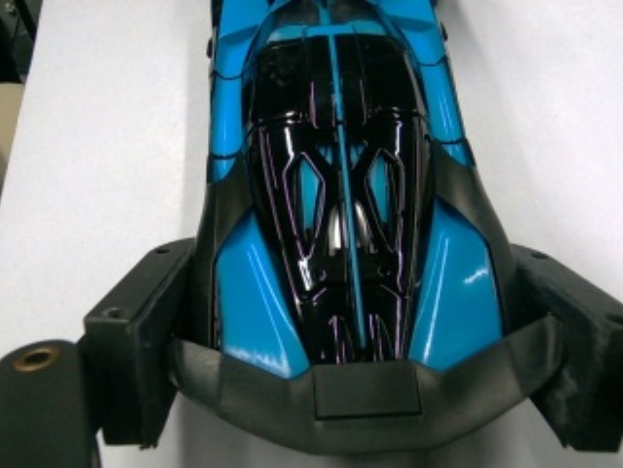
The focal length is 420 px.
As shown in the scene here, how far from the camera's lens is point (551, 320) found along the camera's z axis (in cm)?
6.8

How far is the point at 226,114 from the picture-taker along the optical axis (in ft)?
0.294

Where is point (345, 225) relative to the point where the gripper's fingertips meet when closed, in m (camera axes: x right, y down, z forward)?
(0.000, -0.008, -0.035)

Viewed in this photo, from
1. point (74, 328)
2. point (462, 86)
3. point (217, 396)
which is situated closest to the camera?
point (217, 396)

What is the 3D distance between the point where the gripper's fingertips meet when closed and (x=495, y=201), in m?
0.051

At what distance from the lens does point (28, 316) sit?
0.360 feet

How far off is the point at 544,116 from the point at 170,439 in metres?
0.143

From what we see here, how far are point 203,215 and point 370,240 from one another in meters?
0.033

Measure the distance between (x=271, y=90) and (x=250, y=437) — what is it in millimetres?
78

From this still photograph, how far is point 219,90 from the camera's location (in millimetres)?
93

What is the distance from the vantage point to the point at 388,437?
0.060 metres

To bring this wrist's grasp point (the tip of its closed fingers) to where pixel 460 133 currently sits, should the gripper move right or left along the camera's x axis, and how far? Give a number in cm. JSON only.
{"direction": "right", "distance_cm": 2.5}

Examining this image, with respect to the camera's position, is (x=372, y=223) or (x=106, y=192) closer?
(x=372, y=223)

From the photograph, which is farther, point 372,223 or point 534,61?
point 534,61

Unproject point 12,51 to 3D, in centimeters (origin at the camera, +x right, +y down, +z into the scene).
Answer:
(-29.4, -17.9, 40.5)

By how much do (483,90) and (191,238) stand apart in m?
0.110

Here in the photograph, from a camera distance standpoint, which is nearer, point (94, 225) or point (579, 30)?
point (94, 225)

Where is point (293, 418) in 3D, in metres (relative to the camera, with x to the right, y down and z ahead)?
(-0.003, 0.027, 0.061)

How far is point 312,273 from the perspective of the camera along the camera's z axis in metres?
0.074

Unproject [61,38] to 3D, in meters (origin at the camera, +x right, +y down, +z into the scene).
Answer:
(-0.094, -0.073, 0.155)

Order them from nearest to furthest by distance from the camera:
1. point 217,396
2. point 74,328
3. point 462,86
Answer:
point 217,396, point 74,328, point 462,86

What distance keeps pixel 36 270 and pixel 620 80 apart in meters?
0.193

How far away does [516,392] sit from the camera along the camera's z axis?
63mm

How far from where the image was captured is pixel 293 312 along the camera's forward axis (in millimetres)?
72

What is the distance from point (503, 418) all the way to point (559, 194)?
0.219 feet

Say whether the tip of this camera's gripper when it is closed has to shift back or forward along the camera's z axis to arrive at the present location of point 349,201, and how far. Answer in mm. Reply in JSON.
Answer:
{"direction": "back", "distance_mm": 34}

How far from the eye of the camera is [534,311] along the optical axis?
75mm
